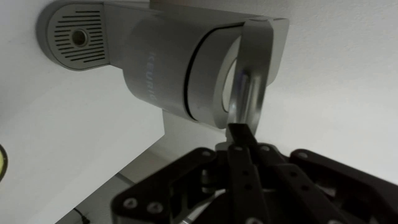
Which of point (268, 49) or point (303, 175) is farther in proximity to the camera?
point (268, 49)

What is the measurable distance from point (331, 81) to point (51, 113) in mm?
637

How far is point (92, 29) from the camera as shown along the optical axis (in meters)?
0.38

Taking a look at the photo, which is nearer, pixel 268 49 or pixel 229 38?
pixel 268 49

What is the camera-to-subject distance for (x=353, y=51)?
53.8 cm

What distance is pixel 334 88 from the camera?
598 millimetres

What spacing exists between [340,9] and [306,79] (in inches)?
7.10

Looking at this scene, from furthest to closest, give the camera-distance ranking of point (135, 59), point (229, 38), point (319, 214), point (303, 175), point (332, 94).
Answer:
point (332, 94) > point (135, 59) > point (229, 38) > point (303, 175) > point (319, 214)

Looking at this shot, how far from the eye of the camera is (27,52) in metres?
0.34

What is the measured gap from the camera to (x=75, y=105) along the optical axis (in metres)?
0.43

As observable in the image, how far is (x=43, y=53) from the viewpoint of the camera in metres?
0.36

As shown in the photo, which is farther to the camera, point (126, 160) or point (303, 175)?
point (126, 160)

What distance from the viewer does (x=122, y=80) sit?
1.659ft

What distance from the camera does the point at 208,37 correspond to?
21.9cm

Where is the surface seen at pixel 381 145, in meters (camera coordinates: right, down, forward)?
(0.483, 0.086, 0.606)

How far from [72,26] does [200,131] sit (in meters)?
0.64

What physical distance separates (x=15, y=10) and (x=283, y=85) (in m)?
0.61

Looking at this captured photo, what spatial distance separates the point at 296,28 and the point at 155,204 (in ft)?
1.99

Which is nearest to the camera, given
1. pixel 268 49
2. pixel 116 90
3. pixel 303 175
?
pixel 303 175

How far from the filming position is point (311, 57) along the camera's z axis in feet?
1.93

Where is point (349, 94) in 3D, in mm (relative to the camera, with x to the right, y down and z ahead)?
(384, -48, 587)

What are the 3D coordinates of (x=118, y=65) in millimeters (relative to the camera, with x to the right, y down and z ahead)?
(-149, -87, 419)

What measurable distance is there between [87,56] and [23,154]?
19.8 centimetres
